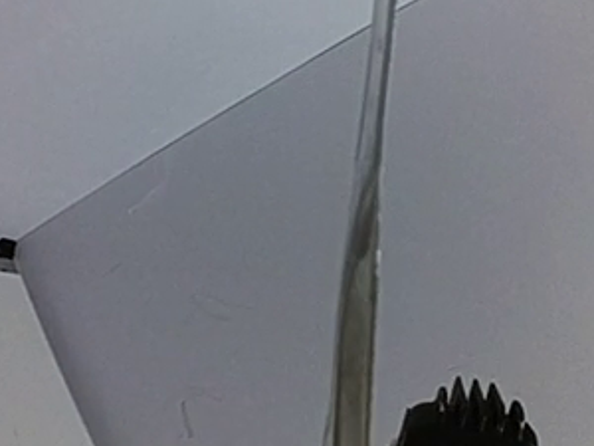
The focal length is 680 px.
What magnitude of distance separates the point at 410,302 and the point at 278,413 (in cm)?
19.7

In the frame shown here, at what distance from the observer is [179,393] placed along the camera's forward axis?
783mm

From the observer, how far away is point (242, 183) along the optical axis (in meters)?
0.810

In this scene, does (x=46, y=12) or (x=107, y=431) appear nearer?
(x=46, y=12)

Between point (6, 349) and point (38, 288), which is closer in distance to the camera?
point (6, 349)

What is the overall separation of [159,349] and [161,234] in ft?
0.459

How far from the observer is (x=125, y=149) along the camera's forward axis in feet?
2.576

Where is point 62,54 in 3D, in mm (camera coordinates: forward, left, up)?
(553, 206, 144)

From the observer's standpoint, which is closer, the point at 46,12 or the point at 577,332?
the point at 46,12

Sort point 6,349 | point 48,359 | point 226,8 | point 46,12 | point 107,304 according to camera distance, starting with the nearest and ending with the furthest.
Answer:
point 46,12 < point 226,8 < point 6,349 < point 48,359 < point 107,304

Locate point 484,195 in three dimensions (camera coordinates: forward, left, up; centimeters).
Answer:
(75.0, -21.3, 3.0)

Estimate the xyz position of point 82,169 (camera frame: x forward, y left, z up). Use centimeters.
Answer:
(77.1, 25.4, 6.1)

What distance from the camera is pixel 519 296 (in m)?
0.722

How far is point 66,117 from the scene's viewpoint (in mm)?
653

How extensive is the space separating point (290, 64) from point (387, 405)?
41.5cm

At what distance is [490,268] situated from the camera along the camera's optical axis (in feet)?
2.410

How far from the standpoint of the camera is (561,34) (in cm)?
76.0

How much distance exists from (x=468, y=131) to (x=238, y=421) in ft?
1.410

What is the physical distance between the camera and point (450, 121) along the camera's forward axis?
30.38 inches

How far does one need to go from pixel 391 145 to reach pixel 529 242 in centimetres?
19.7

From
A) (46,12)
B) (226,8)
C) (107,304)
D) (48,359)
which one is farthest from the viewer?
(107,304)

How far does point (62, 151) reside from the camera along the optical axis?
706 millimetres

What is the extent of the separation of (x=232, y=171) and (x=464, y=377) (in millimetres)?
363
